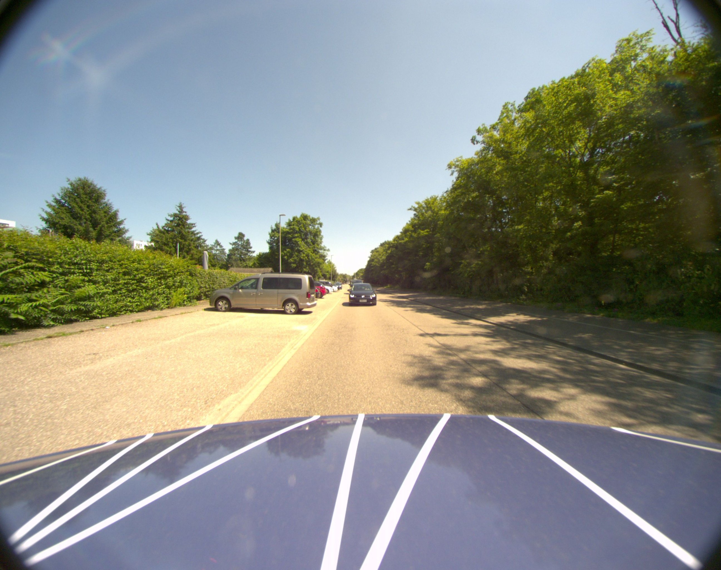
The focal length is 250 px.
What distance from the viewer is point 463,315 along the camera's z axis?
40.3 ft

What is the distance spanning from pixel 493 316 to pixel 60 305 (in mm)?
15172

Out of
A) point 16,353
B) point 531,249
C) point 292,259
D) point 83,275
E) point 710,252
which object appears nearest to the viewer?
point 16,353

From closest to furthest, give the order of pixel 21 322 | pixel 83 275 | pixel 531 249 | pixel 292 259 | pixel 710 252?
pixel 21 322, pixel 83 275, pixel 710 252, pixel 531 249, pixel 292 259

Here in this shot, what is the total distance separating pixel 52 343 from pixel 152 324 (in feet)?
8.98

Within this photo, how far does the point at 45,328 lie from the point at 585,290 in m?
20.1

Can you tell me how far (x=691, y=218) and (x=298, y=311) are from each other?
44.8ft

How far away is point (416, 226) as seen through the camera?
4209 cm

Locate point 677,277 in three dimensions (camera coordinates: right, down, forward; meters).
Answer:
(10.67, -0.35, 8.56)

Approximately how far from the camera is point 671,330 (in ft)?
24.5

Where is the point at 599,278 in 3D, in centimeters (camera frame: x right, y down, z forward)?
(1143, -45, 1218)

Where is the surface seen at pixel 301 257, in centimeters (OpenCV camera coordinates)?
(-1123, -563, 4689)

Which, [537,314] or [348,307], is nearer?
[537,314]

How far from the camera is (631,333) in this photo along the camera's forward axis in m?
7.32

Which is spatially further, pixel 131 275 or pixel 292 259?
pixel 292 259

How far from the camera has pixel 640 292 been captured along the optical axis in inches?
366

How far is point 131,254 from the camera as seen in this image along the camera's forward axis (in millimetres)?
9771

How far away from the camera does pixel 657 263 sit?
911 centimetres

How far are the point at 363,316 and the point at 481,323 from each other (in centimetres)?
503

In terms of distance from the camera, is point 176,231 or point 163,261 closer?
point 163,261

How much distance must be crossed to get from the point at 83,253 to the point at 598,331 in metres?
16.0

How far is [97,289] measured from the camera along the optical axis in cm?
799

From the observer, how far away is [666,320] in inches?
332
